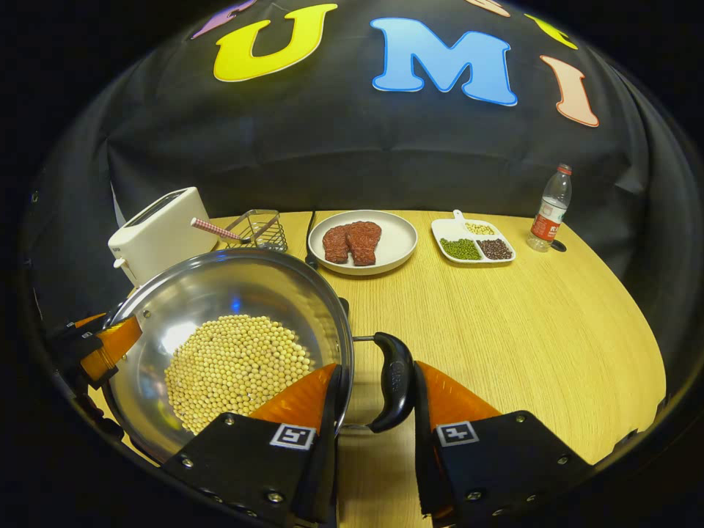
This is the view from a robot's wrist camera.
- Give me the depth of pixel (494,370).
- Approximately 0.228 m.
- Tell me if pixel (364,318) is farther away than pixel (243,124).
- No.
- Find the depth of pixel (288,331).
- Approximately 0.222 m.
- In the actual world, pixel (243,124) is how far from pixel (364,318)?
- Approximately 0.575 m.
- Tell me the distance from the viewpoint to pixel (225,402).
- Approximately 0.154 m.
- How far away from the viewer does pixel (287,144) sit?
- Approximately 0.500 m.
- What distance is pixel (191,307) from the camera at?
- Approximately 0.235 m.
